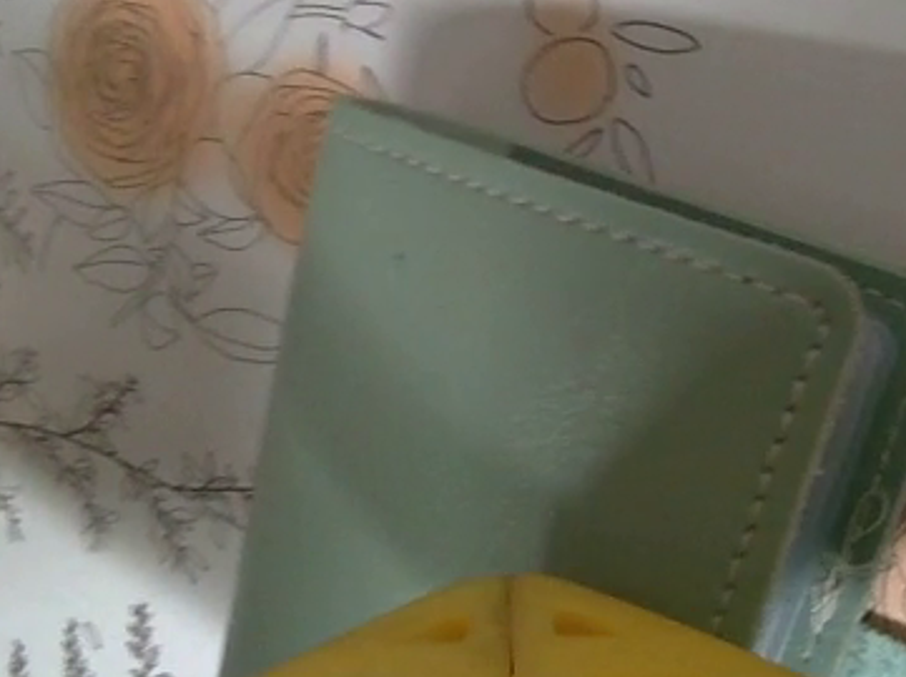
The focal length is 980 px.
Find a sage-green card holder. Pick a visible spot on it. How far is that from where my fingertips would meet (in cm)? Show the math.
Where the fingertips would meet: pixel (509, 623), depth ~ 9.3 cm
Sage-green card holder: pixel (558, 369), depth ~ 9.9 cm
Ahead = object depth - fingertip depth = 9.9 - 9.3 = 0.6 cm
Right of the fingertips ~ 0.5 cm
Down from the fingertips ~ -2.3 cm
Straight-line distance = sqrt(ahead**2 + right**2 + down**2) = sqrt(0.6**2 + 0.5**2 + (-2.3)**2) = 2.4 cm
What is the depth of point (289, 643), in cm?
13.1
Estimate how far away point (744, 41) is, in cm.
11.5
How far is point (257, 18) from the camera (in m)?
0.149
